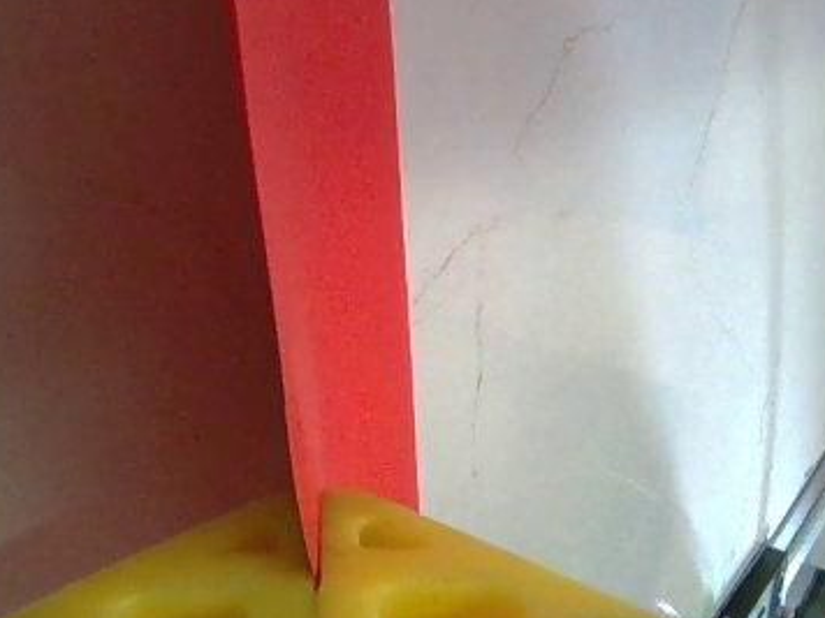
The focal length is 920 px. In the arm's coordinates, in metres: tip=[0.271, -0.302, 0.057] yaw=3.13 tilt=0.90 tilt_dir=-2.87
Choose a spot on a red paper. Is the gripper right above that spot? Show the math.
Red paper: pixel (304, 63)
Going straight down, the gripper lands at: (80, 424)
Offset right in the image ≈ 0.038 m
Offset up in the image ≈ 0.044 m
Image right, in the arm's axes = (cos(yaw), sin(yaw)) = (cos(3.13), sin(3.13)) = (-1.000, 0.012)
Image up, in the arm's axes = (-sin(yaw), cos(yaw)) = (-0.012, -1.000)
Move = offset right · image right + offset up · image up = 0.038 · (-1.000, 0.012) + 0.044 · (-0.012, -1.000) = (-0.039, -0.044) m
New position = tip + move = (0.271, -0.302) + (-0.039, -0.044) = (0.232, -0.346) m
Distance to move = √((-0.039)² + (-0.044)²) = 0.059 m
Lined up (within 0.02 m)? 0.059 ≥ 0.02, so no
